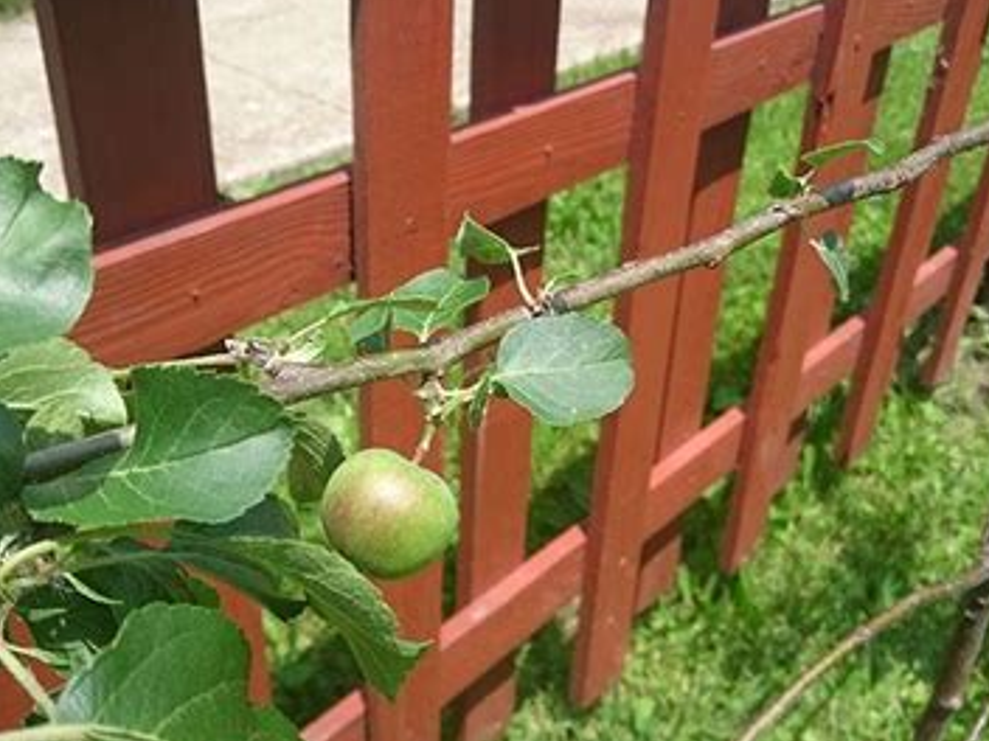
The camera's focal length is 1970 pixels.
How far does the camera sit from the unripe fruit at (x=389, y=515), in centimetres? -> 54.9 cm
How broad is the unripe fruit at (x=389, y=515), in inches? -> 1.5 in
